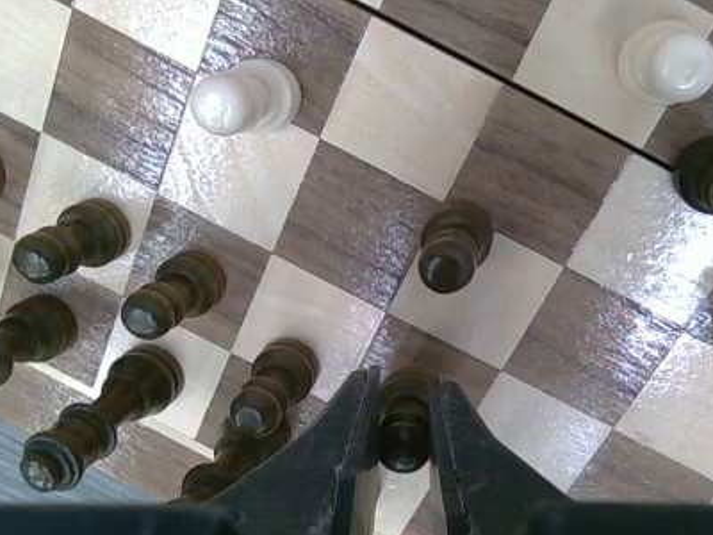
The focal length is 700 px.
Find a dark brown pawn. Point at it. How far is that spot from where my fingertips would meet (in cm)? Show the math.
Where the fingertips would meet: at (402, 396), depth ≈ 14.9 cm
Dark brown pawn: at (90, 236), depth ≈ 15.8 cm
Forward = object depth − fingertip depth = 15.8 − 14.9 = 0.9 cm
Right of the fingertips ≈ -7.1 cm
Down from the fingertips ≈ -3.5 cm
Straight-line distance = √(forward² + right² + down²) = √(0.9² + (-7.1)² + (-3.5)²) = 8.0 cm
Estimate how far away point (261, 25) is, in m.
0.146
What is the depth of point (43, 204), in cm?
16.9
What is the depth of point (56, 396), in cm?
19.0
